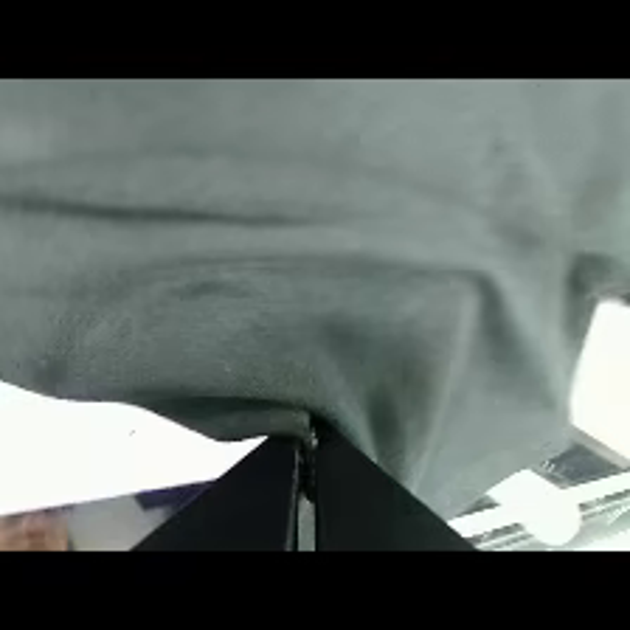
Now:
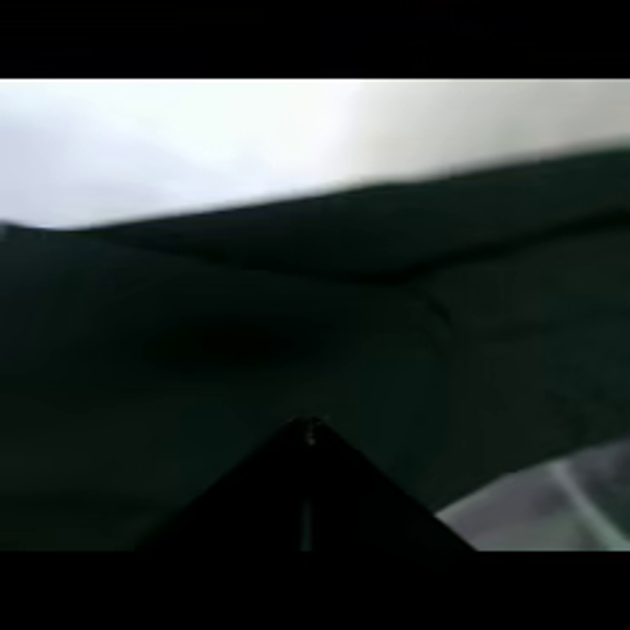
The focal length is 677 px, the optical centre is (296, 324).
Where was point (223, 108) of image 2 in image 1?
out of view
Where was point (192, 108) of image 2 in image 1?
out of view
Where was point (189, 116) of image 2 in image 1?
out of view
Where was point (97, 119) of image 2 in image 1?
out of view
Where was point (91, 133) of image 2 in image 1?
out of view
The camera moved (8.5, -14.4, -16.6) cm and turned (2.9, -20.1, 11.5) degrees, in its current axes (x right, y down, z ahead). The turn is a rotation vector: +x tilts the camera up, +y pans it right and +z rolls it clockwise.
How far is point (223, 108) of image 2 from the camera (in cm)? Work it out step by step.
In image 1: out of view, so can't triangulate
Depth by eye ≈ 26.1 cm
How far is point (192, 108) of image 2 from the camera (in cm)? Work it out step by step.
In image 1: out of view, so can't triangulate
Depth by eye ≈ 25.9 cm
